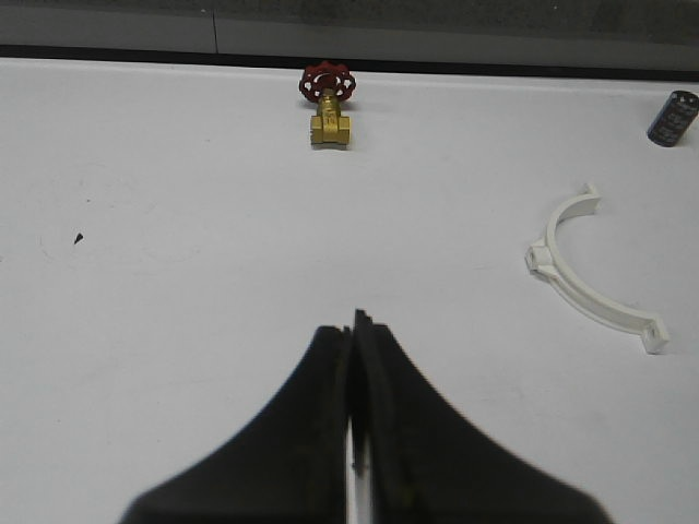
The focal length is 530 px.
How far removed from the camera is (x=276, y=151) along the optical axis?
473 millimetres

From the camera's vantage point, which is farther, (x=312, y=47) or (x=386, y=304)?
(x=312, y=47)

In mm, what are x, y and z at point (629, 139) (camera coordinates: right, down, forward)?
(274, -97, 530)

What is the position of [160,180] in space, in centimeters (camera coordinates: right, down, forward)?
(-15.4, -4.6, 43.6)

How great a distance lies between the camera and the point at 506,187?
0.470m

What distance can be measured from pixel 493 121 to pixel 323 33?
190mm

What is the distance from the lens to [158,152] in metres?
0.457

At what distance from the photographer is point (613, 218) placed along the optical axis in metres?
0.456

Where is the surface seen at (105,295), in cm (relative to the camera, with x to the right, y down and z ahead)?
(-16.5, 3.9, 36.3)

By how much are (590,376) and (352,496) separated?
19.8 cm

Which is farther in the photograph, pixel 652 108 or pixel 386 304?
pixel 652 108

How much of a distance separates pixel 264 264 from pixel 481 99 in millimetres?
300

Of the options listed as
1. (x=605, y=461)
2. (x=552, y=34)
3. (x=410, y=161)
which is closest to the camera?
(x=605, y=461)

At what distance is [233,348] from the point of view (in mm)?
346

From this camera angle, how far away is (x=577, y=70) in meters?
0.596

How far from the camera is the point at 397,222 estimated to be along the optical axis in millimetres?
432

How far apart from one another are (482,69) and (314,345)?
0.534 meters

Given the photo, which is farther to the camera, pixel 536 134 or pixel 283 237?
pixel 536 134

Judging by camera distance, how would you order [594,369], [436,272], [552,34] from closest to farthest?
[594,369] → [436,272] → [552,34]

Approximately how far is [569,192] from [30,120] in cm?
47.4

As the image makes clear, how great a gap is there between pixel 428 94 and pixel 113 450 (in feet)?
1.386

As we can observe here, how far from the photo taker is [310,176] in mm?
457

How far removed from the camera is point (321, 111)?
1.570ft
